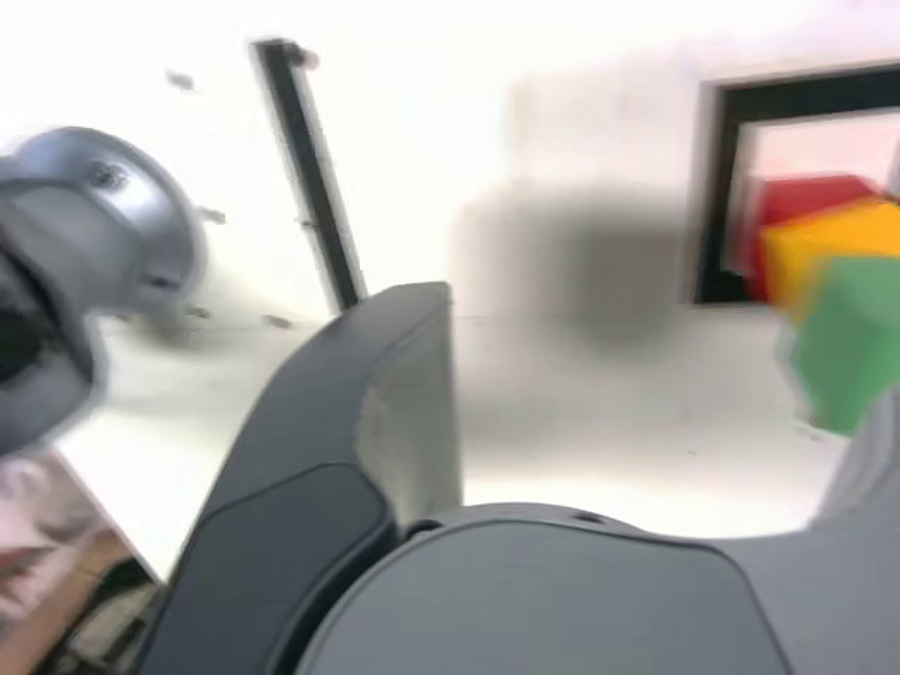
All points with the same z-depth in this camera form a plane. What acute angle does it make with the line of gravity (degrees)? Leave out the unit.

53

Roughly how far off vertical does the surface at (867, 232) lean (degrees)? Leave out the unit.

7

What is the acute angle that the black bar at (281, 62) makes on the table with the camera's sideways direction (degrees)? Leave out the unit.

81

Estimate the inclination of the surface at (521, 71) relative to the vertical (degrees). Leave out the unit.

90

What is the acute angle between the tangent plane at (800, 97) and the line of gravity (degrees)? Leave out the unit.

89

